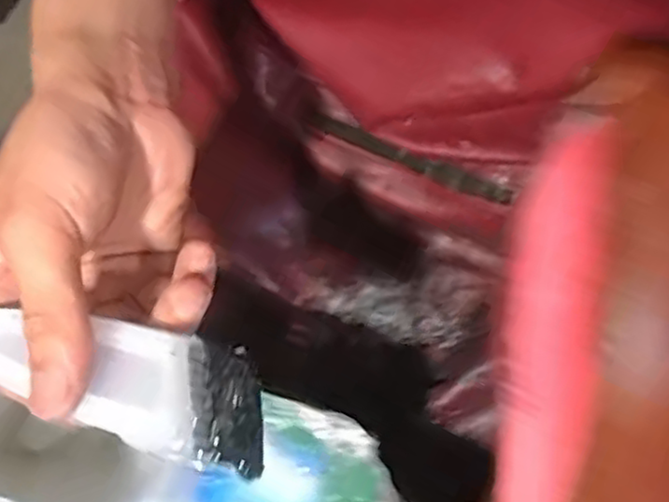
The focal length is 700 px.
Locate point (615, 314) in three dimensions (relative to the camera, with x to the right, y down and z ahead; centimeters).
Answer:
(9.1, 2.0, 22.8)

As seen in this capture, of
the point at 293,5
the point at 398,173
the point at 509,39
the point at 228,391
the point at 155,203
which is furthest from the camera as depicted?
the point at 398,173

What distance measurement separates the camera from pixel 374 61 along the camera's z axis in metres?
0.389

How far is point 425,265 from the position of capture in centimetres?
52.1

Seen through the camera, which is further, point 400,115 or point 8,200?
point 400,115

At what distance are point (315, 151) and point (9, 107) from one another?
3.742 ft

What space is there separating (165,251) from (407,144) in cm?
18.4

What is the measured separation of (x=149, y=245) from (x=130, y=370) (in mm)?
68

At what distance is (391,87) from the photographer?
0.399m

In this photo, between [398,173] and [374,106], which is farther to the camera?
[398,173]

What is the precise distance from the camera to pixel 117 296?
292 mm

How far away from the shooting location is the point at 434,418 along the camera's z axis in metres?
0.510

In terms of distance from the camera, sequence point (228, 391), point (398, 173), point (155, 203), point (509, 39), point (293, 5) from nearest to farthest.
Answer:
point (228, 391), point (155, 203), point (509, 39), point (293, 5), point (398, 173)

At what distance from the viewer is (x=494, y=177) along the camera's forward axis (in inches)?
17.80

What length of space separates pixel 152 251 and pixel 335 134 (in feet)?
0.698

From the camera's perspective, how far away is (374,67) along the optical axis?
393 mm

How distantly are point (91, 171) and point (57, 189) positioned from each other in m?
0.014

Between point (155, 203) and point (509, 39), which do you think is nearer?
point (155, 203)

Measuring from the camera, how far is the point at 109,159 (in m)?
0.263

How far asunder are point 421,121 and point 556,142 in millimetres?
151

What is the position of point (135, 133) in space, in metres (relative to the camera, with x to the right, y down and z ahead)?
(-0.080, -0.047, 0.279)

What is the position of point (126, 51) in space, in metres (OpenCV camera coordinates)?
(-0.088, -0.084, 0.295)

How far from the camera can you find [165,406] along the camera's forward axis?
0.799ft
